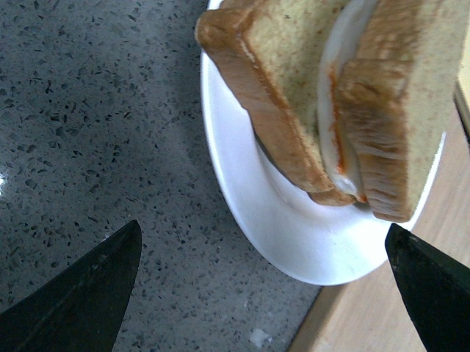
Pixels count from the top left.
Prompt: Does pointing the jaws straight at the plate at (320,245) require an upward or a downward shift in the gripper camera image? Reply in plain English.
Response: I'd say down.

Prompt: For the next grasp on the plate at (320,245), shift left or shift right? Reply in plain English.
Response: That's right.

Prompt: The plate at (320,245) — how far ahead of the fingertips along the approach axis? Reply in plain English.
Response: I'd say 0.043 meters.

